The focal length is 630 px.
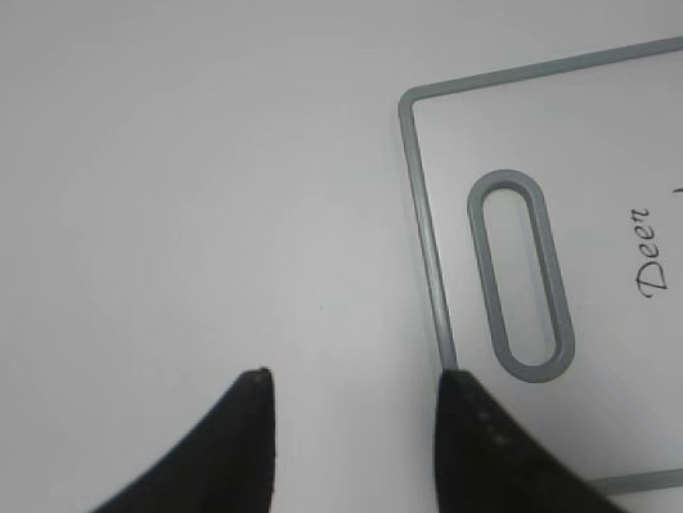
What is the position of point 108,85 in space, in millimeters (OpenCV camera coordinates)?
(-143, -105, 390)

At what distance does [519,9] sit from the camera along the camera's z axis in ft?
1.18

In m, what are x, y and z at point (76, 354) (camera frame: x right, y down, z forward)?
(-0.153, 0.056, 0.367)

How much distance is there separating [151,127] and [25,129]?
0.08 meters

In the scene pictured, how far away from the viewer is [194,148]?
0.38m

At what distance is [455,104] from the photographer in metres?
0.35

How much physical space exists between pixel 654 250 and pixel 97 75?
13.25 inches

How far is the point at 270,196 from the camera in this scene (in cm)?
36.5

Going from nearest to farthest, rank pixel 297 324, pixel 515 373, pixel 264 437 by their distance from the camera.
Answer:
pixel 264 437 → pixel 515 373 → pixel 297 324

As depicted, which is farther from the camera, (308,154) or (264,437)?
(308,154)

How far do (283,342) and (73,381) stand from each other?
0.12 meters

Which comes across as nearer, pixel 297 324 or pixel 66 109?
pixel 297 324

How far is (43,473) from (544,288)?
29.6 cm

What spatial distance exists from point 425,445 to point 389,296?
3.18 inches

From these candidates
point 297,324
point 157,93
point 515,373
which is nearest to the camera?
point 515,373

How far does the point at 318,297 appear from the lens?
353mm

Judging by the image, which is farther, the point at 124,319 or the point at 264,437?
the point at 124,319

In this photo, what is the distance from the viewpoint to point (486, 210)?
1.137 ft

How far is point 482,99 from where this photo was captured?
350mm

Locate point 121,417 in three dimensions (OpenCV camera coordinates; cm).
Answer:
(-12.4, 9.1, 35.9)

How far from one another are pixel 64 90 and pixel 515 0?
27.6cm

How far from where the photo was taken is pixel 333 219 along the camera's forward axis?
35.8 cm

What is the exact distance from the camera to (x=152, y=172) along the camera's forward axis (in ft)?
1.24
